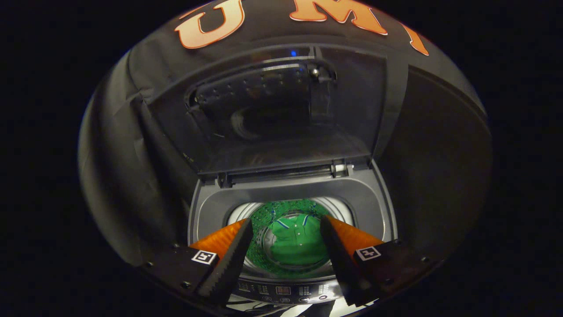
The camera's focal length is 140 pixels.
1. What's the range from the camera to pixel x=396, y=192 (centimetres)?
It's roughly 22.9 centimetres from the lens.
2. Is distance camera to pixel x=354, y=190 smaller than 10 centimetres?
no
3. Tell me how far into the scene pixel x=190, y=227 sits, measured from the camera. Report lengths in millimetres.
Somewhere near 212 millimetres.
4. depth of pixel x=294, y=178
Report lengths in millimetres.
That's 243 millimetres.
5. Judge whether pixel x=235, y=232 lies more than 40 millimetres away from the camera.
yes
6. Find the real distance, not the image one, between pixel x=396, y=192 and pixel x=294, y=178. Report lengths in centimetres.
23.2 centimetres or so.
